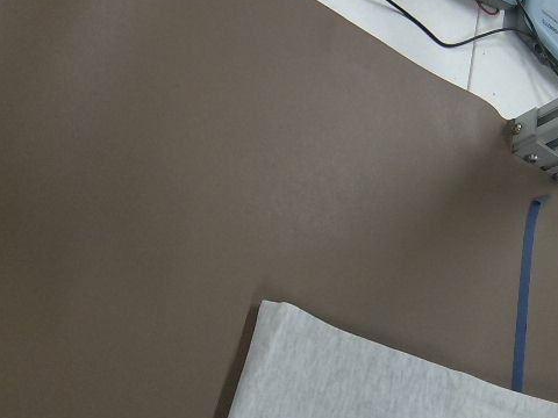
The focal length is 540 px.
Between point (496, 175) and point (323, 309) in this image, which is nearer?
point (323, 309)

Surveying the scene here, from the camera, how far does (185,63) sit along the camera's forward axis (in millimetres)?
319

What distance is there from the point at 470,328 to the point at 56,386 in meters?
0.252

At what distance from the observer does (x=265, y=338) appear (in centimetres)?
27.8

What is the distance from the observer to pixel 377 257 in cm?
33.6

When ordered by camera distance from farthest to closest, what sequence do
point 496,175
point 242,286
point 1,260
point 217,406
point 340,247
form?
point 496,175
point 340,247
point 242,286
point 217,406
point 1,260

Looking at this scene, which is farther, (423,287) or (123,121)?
(423,287)

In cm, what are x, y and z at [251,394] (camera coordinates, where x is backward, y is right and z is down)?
(-26.6, -1.4, 9.2)

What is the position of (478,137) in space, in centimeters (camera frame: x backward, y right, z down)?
(-41.2, 15.3, -5.5)

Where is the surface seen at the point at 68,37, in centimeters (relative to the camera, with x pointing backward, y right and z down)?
(-29.2, -11.1, -9.0)

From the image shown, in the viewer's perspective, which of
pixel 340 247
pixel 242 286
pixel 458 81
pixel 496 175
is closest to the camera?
pixel 242 286

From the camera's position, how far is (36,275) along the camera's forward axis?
0.814ft

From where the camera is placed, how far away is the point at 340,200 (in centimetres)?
33.8

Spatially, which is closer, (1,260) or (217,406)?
(1,260)

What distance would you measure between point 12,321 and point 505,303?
0.306m

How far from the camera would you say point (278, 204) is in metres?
0.317

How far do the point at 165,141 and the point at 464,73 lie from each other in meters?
0.420

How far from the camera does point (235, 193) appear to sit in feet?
1.006

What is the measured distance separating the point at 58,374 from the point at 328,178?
0.187m

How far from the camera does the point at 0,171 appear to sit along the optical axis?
0.256 meters

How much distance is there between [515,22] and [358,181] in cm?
44.9

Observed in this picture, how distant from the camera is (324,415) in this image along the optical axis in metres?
0.284

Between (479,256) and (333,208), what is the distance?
0.121 metres
